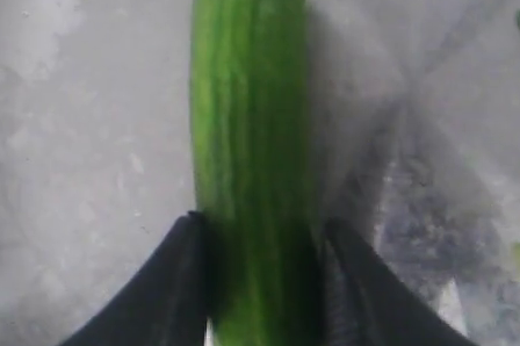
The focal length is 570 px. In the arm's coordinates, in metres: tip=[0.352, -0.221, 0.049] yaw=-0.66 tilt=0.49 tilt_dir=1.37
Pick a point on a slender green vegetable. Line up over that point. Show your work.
Slender green vegetable: pixel (248, 157)
Going straight down, the gripper lands at: (263, 259)
Gap right in the picture ≈ 0.000 m
Gap up in the picture ≈ 0.021 m
Picture right, in the arm's axes = (cos(yaw), sin(yaw)) = (cos(-0.66), sin(-0.66)) = (0.790, -0.613)
Picture up, in the arm's axes = (-sin(yaw), cos(yaw)) = (0.613, 0.790)
Move = gap right × picture right + gap up × picture up = 0.000 × (0.790, -0.613) + 0.021 × (0.613, 0.790) = (0.013, 0.017) m
Goal = tip + move = (0.352, -0.221) + (0.013, 0.017) = (0.365, -0.204) m
Distance to move = √(0.013² + 0.017²) = 0.021 m
Lined up before moving (within 0.02 m)? 0.021 ≥ 0.02, so no
